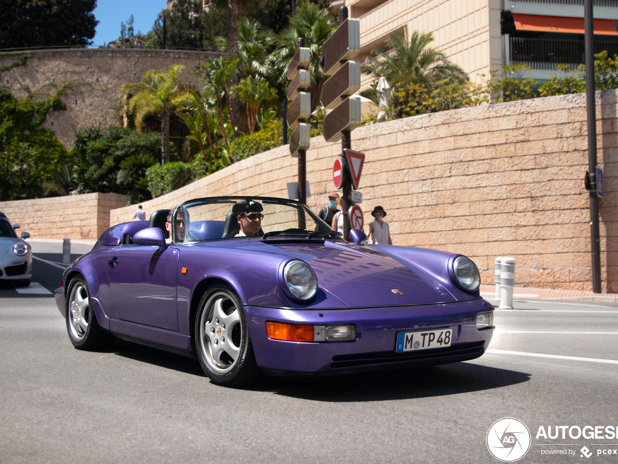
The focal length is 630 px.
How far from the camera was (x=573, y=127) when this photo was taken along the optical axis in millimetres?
13381

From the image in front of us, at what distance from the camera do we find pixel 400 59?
25.0 meters

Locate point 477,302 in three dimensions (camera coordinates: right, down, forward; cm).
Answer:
(111, 46, 416)

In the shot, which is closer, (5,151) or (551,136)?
(551,136)

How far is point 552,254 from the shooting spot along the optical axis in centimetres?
1346

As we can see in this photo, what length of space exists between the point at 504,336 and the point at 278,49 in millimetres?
31047

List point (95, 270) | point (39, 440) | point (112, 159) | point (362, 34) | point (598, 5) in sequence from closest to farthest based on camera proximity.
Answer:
point (39, 440) < point (95, 270) < point (598, 5) < point (362, 34) < point (112, 159)

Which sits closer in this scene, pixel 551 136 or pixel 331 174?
pixel 551 136

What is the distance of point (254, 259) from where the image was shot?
12.7 ft

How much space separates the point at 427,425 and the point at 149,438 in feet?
4.47

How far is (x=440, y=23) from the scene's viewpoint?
1056 inches

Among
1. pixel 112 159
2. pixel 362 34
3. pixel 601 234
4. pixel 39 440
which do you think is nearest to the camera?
pixel 39 440

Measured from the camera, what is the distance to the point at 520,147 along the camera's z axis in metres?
13.8

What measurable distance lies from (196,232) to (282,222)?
0.79 metres

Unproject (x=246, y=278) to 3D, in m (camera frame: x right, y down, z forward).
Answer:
(-0.38, 0.28, 3.80)

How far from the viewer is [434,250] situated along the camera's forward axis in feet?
14.4

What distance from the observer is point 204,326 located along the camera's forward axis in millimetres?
4130

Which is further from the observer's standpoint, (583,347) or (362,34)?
(362,34)

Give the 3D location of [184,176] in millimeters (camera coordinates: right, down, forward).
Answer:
(-6328, -2837, 31895)

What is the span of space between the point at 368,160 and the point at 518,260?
4.47m

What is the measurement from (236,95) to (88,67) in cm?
2293

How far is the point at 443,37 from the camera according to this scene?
26.7 meters

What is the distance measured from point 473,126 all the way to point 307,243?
10.7 m
